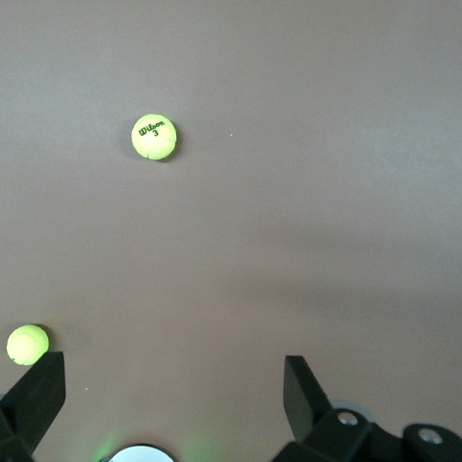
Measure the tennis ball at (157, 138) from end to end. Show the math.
Real size ~ 6.7 cm
Edges: (133, 130), (175, 144)
Size in the image = sqrt((175 - 133)**2 + (144 - 130)**2) = 44 px
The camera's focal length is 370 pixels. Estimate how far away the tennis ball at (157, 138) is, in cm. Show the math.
Distance = focal length * real size / size in the image = 370 * 6.7 / 44 = 56.3 cm
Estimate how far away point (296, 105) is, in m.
0.602
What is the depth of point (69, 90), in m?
0.610
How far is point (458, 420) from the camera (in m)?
0.688
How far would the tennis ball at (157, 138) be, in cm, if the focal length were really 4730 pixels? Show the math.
Distance = focal length * real size / size in the image = 4730 * 6.7 / 44 = 720.2 cm
